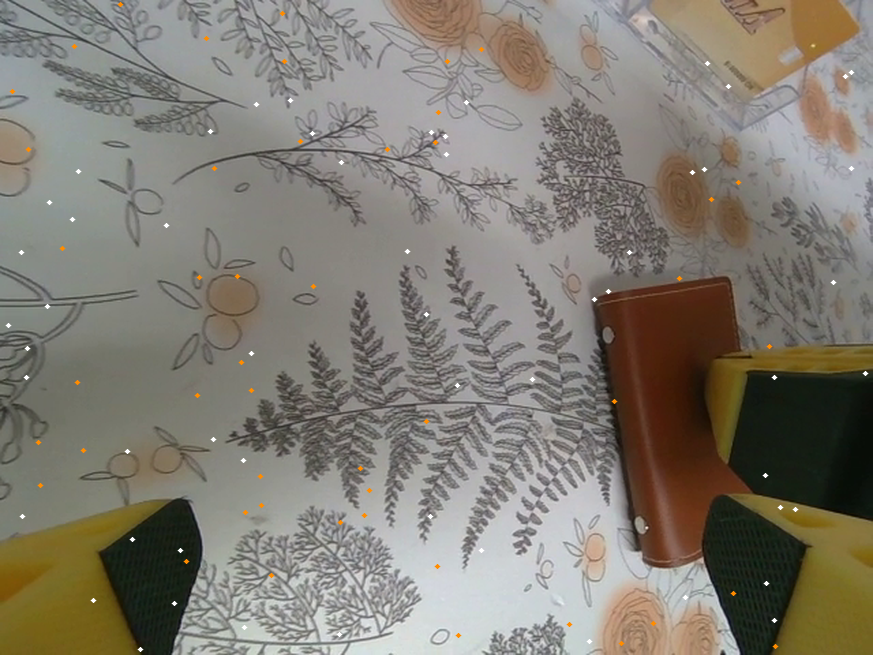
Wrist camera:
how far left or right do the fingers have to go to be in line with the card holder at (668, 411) Right by 8.4 centimeters.
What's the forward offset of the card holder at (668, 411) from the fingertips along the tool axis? 9.8 centimeters.
